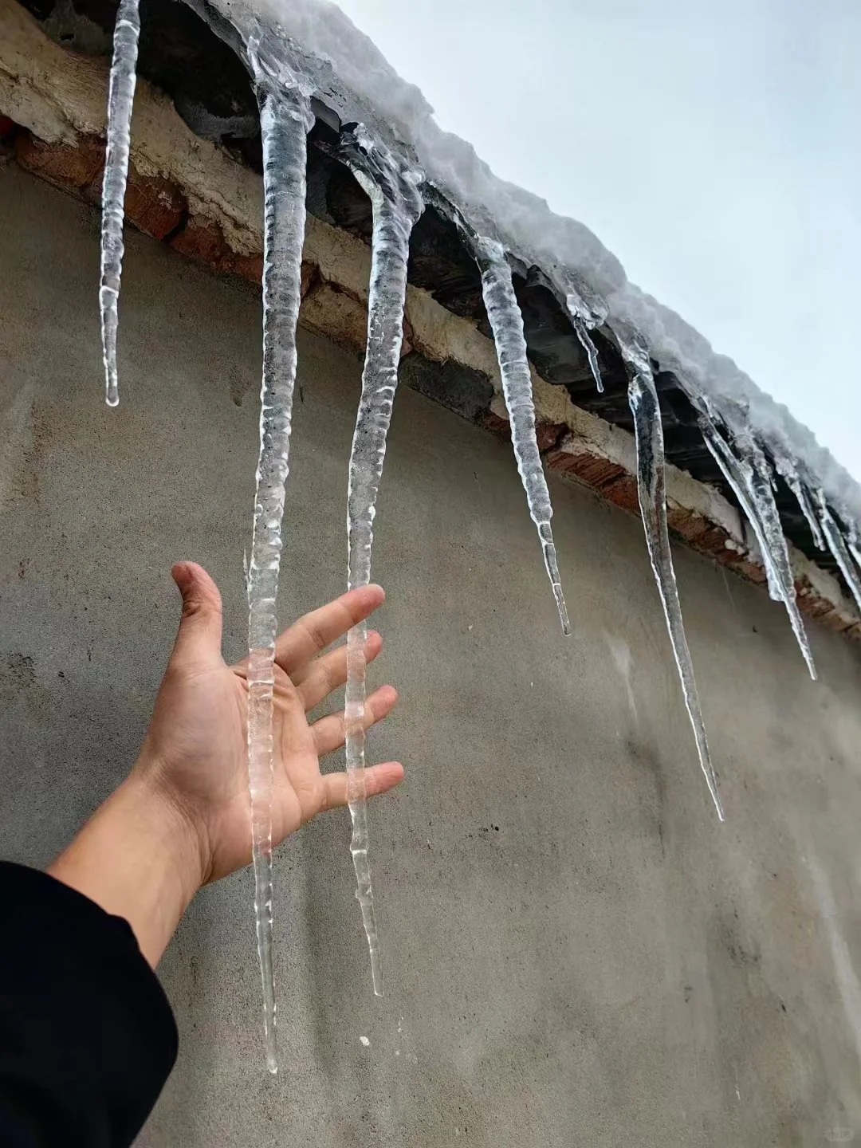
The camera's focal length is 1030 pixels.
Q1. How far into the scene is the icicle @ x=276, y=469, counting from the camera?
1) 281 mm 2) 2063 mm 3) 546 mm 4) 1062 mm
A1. 3

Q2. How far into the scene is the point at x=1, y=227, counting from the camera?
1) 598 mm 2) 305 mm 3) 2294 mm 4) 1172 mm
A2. 1

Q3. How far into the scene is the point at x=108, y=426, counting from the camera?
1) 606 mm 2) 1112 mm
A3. 1

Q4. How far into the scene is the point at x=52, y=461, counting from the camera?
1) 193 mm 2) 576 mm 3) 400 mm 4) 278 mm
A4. 2

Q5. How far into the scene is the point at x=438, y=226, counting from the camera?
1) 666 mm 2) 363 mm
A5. 1

